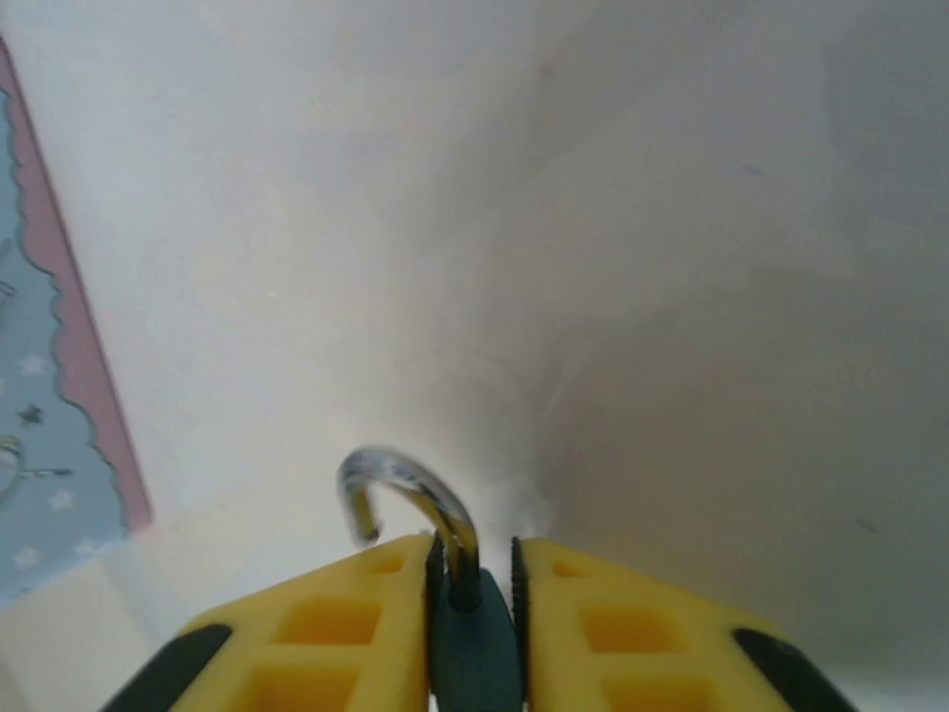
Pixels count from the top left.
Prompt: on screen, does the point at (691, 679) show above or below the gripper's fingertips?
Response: Below.

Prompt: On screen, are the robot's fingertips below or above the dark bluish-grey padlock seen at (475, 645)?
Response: Above.

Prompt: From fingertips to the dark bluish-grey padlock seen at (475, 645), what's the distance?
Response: 0.019 meters.

